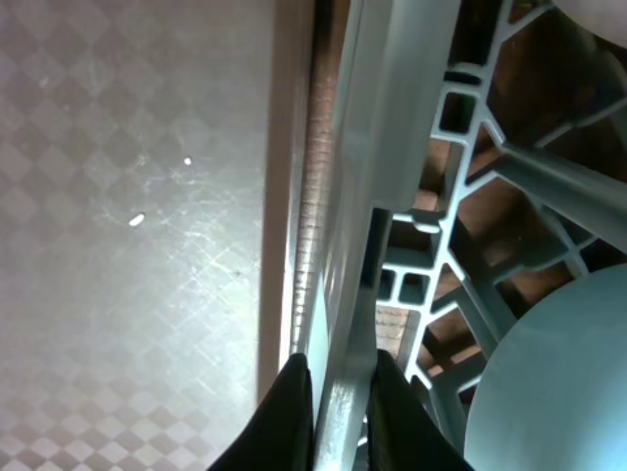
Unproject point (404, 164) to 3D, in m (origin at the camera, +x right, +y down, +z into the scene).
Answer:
(0.015, -0.011, 0.068)

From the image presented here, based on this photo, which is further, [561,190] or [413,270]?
[413,270]

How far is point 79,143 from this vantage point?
16.6cm

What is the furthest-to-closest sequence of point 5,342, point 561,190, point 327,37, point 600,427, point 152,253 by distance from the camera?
point 5,342, point 152,253, point 327,37, point 561,190, point 600,427

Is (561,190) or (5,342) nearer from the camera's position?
(561,190)

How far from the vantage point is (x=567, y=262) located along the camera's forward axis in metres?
0.16

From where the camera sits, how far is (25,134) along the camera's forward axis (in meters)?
0.17

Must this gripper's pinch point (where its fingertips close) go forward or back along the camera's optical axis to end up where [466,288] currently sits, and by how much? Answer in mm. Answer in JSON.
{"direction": "forward", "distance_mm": 71}

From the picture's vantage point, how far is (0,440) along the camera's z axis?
22.4 centimetres

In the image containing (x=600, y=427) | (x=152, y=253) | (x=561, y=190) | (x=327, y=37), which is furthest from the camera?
(x=152, y=253)

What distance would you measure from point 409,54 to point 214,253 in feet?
0.44

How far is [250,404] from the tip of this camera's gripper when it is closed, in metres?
0.13

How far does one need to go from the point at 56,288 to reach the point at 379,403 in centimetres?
17.2

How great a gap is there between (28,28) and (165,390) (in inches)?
6.32

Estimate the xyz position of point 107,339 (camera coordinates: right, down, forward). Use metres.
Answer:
(-0.094, 0.048, 0.198)

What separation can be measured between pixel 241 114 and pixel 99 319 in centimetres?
11.4

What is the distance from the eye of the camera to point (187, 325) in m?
0.19

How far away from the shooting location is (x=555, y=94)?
148 mm

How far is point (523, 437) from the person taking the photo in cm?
10.0

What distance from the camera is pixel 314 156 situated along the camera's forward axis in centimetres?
16.2

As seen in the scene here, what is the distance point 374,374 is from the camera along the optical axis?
7.8cm

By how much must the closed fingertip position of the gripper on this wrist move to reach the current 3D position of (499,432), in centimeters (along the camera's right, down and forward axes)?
(4.4, 1.6, 1.1)

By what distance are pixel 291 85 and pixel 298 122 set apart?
1.3 cm

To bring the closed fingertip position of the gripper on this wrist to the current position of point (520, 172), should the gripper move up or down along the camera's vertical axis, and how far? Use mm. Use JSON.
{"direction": "up", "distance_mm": 55}

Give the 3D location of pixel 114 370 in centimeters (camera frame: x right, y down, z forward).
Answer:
(-9.4, 6.4, 20.4)

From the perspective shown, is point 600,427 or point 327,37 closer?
point 600,427

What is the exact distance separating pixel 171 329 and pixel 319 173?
0.323 ft
